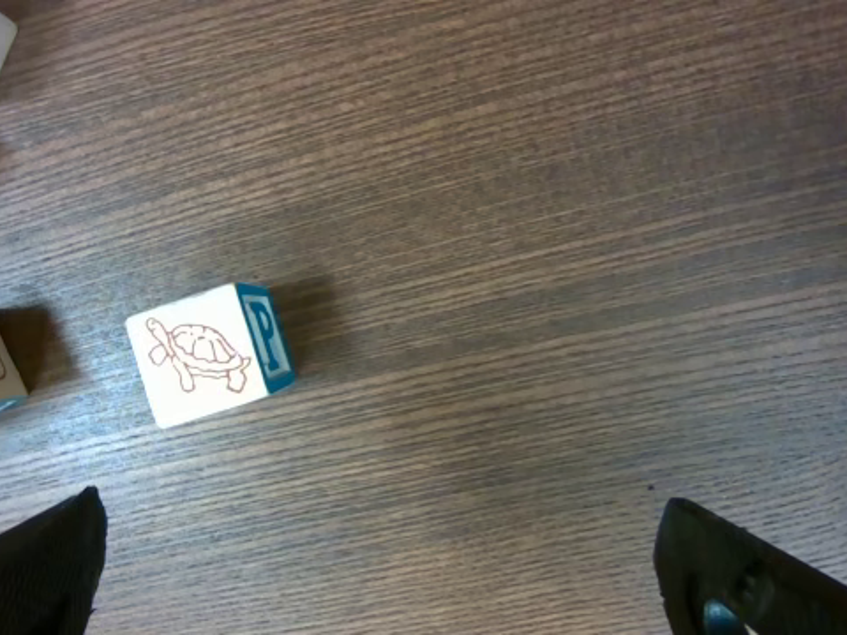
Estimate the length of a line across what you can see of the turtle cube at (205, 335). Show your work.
Real span ~ 2.9 cm
Edges: (193, 297), (229, 408)
Span in the image = sqrt((229 - 193)**2 + (408 - 297)**2) = 117 px
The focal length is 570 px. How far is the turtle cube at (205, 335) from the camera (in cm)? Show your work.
Depth = focal length * real span / span in the image = 570 * 2.9 / 117 = 14.1 cm
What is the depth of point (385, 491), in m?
0.168
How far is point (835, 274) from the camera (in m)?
0.157
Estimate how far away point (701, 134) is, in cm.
16.0
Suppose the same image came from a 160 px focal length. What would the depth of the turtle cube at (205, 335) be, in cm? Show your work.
Depth = focal length * real span / span in the image = 160 * 2.9 / 117 = 4.0 cm
